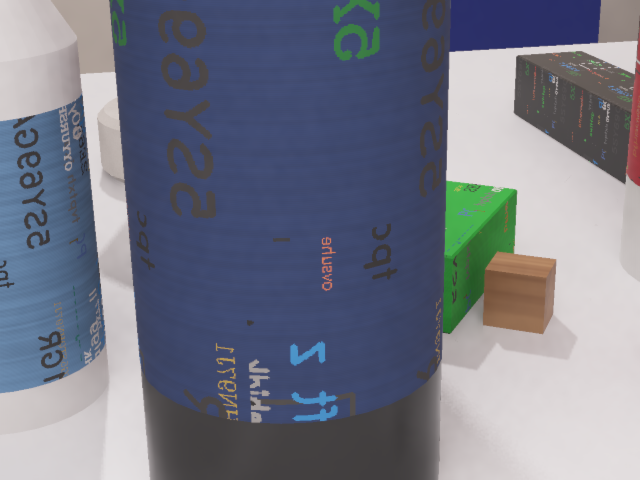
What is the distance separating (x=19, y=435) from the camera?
0.360m

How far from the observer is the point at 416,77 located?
269 mm

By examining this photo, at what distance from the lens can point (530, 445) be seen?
349 mm

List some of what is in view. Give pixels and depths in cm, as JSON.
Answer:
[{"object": "block", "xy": [519, 292], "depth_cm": 42.0}]

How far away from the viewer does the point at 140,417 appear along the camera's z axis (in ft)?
1.212

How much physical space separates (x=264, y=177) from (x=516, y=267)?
0.607 ft

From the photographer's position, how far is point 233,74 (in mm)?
255

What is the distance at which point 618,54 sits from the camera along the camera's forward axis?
35.06 inches

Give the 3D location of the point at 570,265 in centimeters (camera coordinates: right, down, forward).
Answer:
(10.9, 1.1, 48.5)

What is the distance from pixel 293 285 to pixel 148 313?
0.047m

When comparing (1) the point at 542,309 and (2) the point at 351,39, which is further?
(1) the point at 542,309

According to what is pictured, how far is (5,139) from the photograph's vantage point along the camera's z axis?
32.9cm

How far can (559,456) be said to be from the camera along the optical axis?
0.343 meters

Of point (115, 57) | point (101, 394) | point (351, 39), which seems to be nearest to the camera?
point (351, 39)

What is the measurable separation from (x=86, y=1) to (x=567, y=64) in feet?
8.663

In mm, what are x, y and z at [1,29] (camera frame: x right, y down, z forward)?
(-92, -61, 324)

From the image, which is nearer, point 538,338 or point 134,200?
point 134,200

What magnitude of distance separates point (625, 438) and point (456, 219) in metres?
0.127
